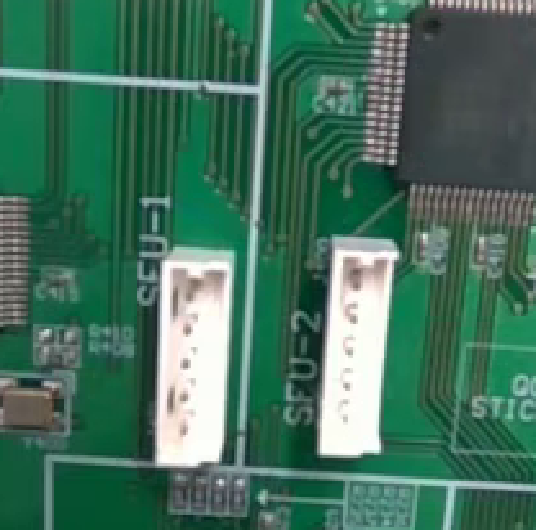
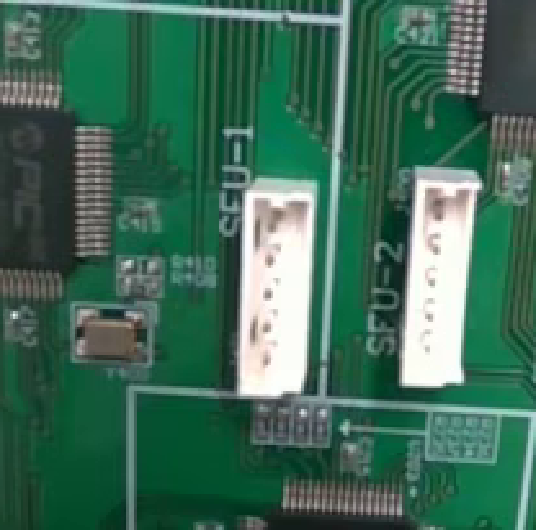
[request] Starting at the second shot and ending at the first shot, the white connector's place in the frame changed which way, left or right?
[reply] Left
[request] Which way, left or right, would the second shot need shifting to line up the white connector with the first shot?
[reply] Left
